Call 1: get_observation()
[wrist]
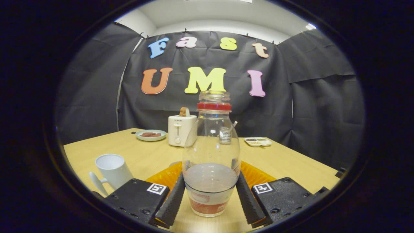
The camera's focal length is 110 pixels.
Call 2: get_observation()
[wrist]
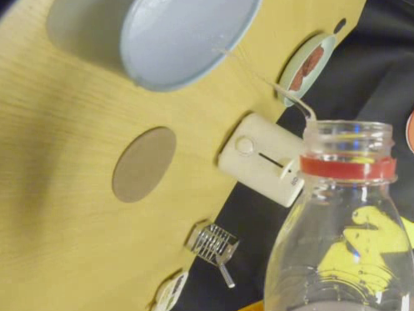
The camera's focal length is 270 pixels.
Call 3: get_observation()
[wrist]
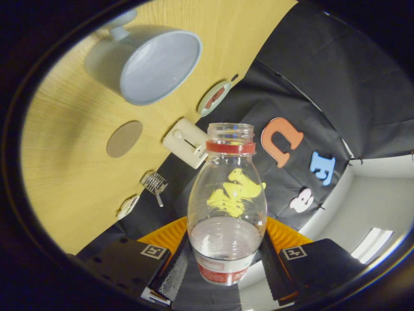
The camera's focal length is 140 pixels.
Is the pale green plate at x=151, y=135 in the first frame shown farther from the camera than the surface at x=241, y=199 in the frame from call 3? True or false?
True.
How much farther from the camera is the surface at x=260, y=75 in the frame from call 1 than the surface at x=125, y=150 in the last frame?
526 millimetres.
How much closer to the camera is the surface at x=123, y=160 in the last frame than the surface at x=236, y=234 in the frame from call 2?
482 millimetres.
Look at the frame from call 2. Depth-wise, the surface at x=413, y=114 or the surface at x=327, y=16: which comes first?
The surface at x=327, y=16.
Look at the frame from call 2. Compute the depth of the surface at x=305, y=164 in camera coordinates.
88 millimetres.
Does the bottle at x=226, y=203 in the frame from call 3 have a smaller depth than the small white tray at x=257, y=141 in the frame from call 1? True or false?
True.
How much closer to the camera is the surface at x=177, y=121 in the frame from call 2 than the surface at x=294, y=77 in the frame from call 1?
390 millimetres.
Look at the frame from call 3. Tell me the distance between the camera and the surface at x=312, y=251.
46 millimetres.
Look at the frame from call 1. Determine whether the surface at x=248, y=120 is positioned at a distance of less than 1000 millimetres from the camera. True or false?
True.
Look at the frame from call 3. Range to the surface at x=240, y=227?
78 millimetres.
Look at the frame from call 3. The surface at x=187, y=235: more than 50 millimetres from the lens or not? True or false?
True.
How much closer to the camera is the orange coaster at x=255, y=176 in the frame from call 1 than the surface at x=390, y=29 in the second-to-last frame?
637 millimetres.
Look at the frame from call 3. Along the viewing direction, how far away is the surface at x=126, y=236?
828 millimetres.
